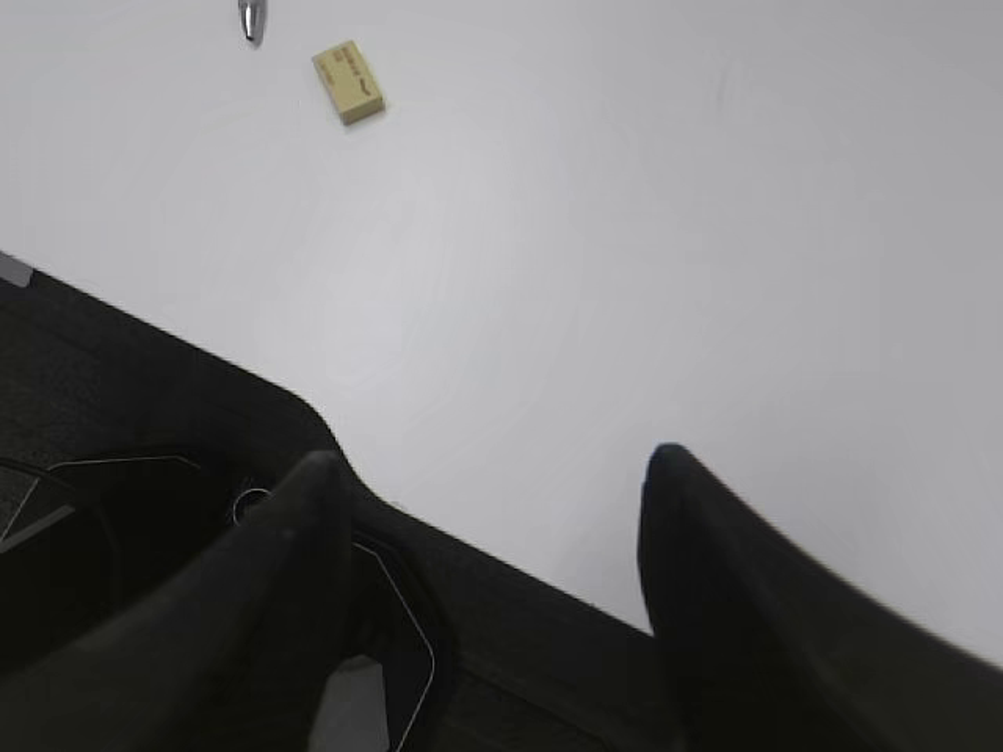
the eraser at pixel column 348, row 82 how wide
Use a full sentence.

Measured across, the eraser at pixel column 348, row 82 comes to 2.1 cm.

I'd like the distance from the camera to the eraser at pixel column 348, row 82. Use a full sentence.

The eraser at pixel column 348, row 82 sits 34.7 cm from the camera.

How long is the eraser at pixel column 348, row 82 at its longest point? Use a full sentence.

At its longest, the eraser at pixel column 348, row 82 measures roughly 3.5 cm.

